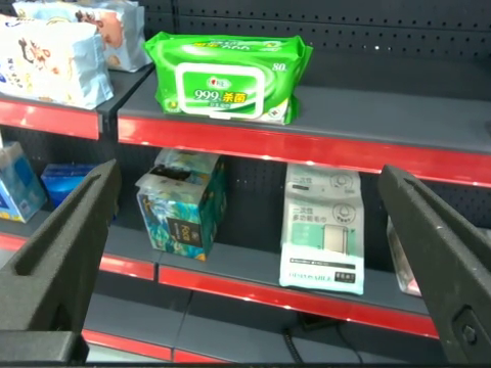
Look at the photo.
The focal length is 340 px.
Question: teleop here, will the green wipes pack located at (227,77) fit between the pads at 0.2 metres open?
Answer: Yep

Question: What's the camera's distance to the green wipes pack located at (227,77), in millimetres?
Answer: 417 millimetres

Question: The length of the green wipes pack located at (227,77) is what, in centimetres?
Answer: 18.1 centimetres

